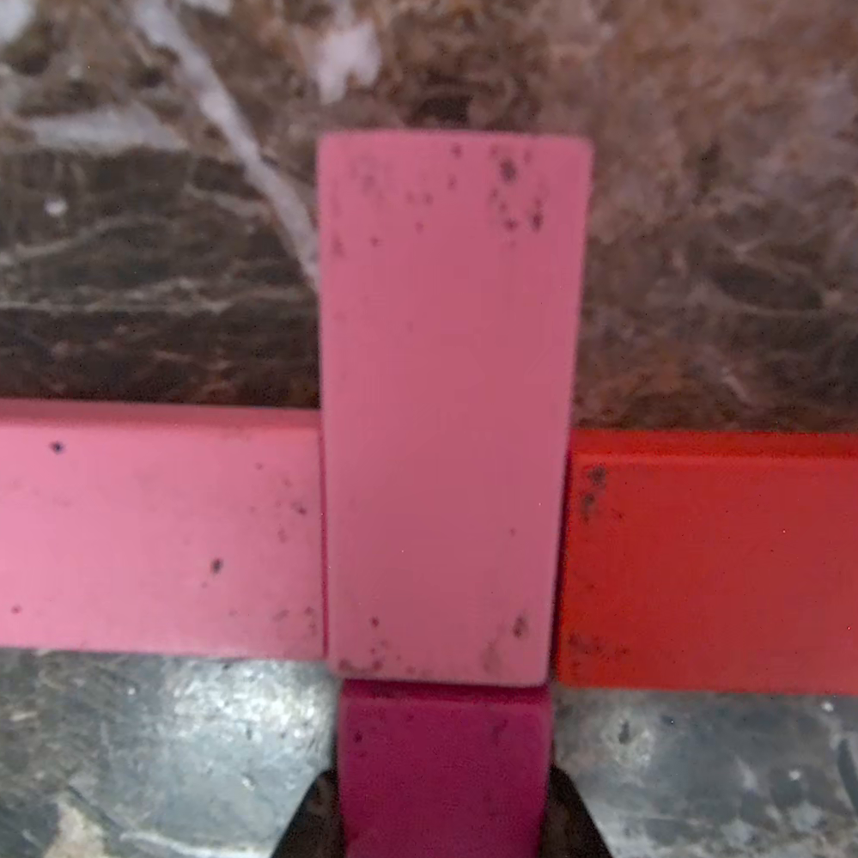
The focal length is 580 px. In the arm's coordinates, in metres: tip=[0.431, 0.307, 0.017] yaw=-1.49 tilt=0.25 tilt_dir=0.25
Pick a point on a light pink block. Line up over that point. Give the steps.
Light pink block: at (452, 408)
Going straight down, the gripper lands at: (436, 795)
Error right in the picture ≈ 0.001 m
Error up in the picture ≈ 0.061 m
Picture right, in the arm's axes = (cos(yaw), sin(yaw)) = (cos(-1.49), sin(-1.49)) = (0.081, -0.997)
Picture up, in the arm's axes = (-sin(yaw), cos(yaw)) = (0.997, 0.081)
Move = error right × picture right + error up × picture up = 0.001 × (0.081, -0.997) + 0.061 × (0.997, 0.081) = (0.061, 0.004) m
Target = tip + move = (0.431, 0.307) + (0.061, 0.004) = (0.492, 0.311) m
Length of the move = √(0.061² + 0.004²) = 0.061 m
Lined up before the move (within 0.02 m)? 0.061 ≥ 0.02, so no
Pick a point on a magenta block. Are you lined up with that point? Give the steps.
Magenta block: at (441, 739)
Going straight down, the gripper lands at: (436, 795)
Error right in the picture ≈ 0.001 m
Error up in the picture ≈ 0.019 m
Picture right, in the arm's axes = (cos(yaw), sin(yaw)) = (cos(-1.49), sin(-1.49)) = (0.081, -0.997)
Picture up, in the arm's axes = (-sin(yaw), cos(yaw)) = (0.997, 0.081)
Move = error right × picture right + error up × picture up = 0.001 × (0.081, -0.997) + 0.019 × (0.997, 0.081) = (0.019, 0.001) m
Target = tip + move = (0.431, 0.307) + (0.019, 0.001) = (0.450, 0.308) m
Length of the move = √(0.019² + 0.001²) = 0.019 m
Lined up (within 0.02 m)? 0.019 < 0.02, so yes
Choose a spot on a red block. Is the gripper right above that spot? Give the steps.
Red block: at (812, 560)
Going straight down, the gripper lands at: (436, 795)
Error right in the picture ≈ 0.045 m
Error up in the picture ≈ 0.045 m
Picture right, in the arm's axes = (cos(yaw), sin(yaw)) = (cos(-1.49), sin(-1.49)) = (0.081, -0.997)
Picture up, in the arm's axes = (-sin(yaw), cos(yaw)) = (0.997, 0.081)
Move = error right × picture right + error up × picture up = 0.045 × (0.081, -0.997) + 0.045 × (0.997, 0.081) = (0.049, -0.041) m
Target = tip + move = (0.431, 0.307) + (0.049, -0.041) = (0.480, 0.266) m
Length of the move = √(0.049² + (-0.041)²) = 0.064 m
Lined up (within 0.02 m)? 0.064 ≥ 0.02, so no
